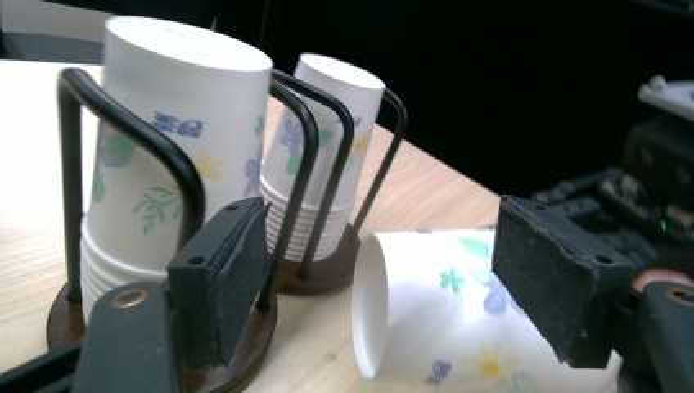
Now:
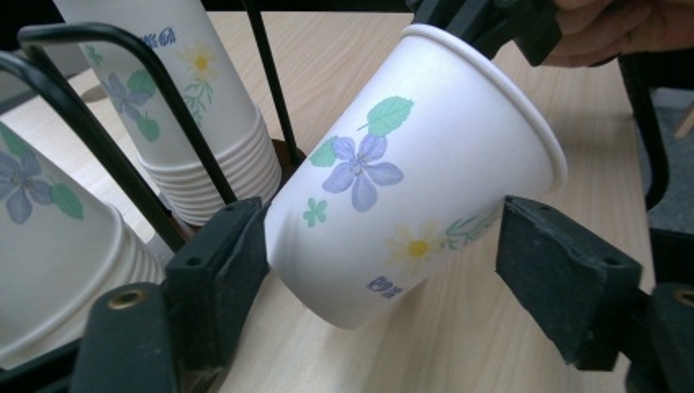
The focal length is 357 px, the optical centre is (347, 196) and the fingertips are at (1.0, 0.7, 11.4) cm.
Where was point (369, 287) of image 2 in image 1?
[434, 364]
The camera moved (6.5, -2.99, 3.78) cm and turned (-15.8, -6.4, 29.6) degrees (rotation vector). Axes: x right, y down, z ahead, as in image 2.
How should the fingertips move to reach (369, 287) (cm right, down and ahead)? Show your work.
In image 1: (434, 364)
Lens distortion: small
With the camera's turn undone = (434, 364) rotated by (15.8, 6.4, -29.6) degrees = (515, 192)
Parallax in x = 515 - 369 = 146 px
Pixels from centre = 515 - 347 = 168 px
Depth = (focal length × move right - pixels from centre × move ahead) / parallax = (357 × 6.5 - 168 × 3.78) / 146 = (2320.5 - 635.04) / 146 = 1685.46 / 146 = 11.5 cm
Right of the camera = (x - centre x) × depth / focal length = (369 - 347) × 11.5 / 357 = 0.7 cm
Down from the camera = (y - centre y) × depth / focal length = (287 - 196) × 11.5 / 357 = 2.9 cm
Offset = (right, down, depth) - fingertips = (0.7, 2.9, 11.5) - (1.0, 0.7, 11.4) = (-0.3, 2.2, 0.1) cm
Between the fingers? no
